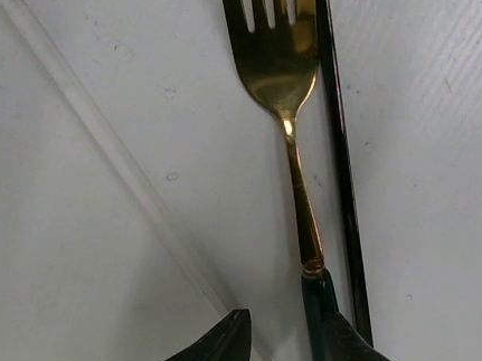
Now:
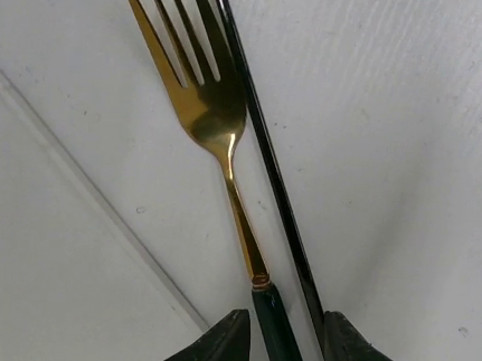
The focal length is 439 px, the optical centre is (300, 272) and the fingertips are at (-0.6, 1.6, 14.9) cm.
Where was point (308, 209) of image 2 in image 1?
[369, 189]
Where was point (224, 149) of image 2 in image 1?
[287, 110]
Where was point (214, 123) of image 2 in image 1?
[279, 79]
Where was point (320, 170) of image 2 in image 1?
[389, 145]
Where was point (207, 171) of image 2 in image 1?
[261, 134]
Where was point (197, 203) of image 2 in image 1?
[245, 173]
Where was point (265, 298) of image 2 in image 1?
[312, 288]
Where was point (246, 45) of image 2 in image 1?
out of view
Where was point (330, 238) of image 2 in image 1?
[388, 223]
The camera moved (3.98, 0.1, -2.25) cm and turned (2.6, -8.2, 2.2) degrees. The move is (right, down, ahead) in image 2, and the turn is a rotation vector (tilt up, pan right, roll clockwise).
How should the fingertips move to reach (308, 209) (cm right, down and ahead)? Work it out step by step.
In image 1: (369, 189)
Lens distortion: small
Without the rotation = (369, 189) rotated by (-2.6, 8.2, -2.2) degrees = (432, 203)
Shift in x = 432 - 308 = 124 px
Pixels from centre = 432 - 300 = 132 px
Depth = (focal length * move right - pixels from centre * move ahead) / shift = (439 * 3.98 - 132 * (-2.25)) / 124 = (1747.22 - (-297)) / 124 = 2044.22 / 124 = 16.5 cm
Right of the camera = (x - centre x) * depth / focal length = (308 - 300) * 16.5 / 439 = 0.3 cm
Down from the camera = (y - centre y) * depth / focal length = (209 - 272) * 16.5 / 439 = -2.4 cm
From the fingertips = (right, down, depth) - fingertips = (0.3, -2.4, 16.5) - (-0.6, 1.6, 14.9) = (0.9, -4.0, 1.6) cm
Between the fingers? no
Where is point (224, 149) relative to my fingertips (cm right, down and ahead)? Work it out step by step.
In image 1: (287, 110)
Lens distortion: small
Without the rotation = (287, 110) rotated by (-2.6, 8.2, -2.2) degrees = (344, 131)
Shift in x = 344 - 224 = 120 px
Pixels from centre = 344 - 300 = 44 px
Depth = (focal length * move right - pixels from centre * move ahead) / shift = (439 * 3.98 - 44 * (-2.25)) / 120 = (1747.22 - (-99)) / 120 = 1846.22 / 120 = 15.4 cm
Right of the camera = (x - centre x) * depth / focal length = (224 - 300) * 15.4 / 439 = -2.7 cm
Down from the camera = (y - centre y) * depth / focal length = (149 - 272) * 15.4 / 439 = -4.3 cm
From the fingertips = (right, down, depth) - fingertips = (-2.7, -4.3, 15.4) - (-0.6, 1.6, 14.9) = (-2.1, -5.9, 0.5) cm
Between the fingers? no
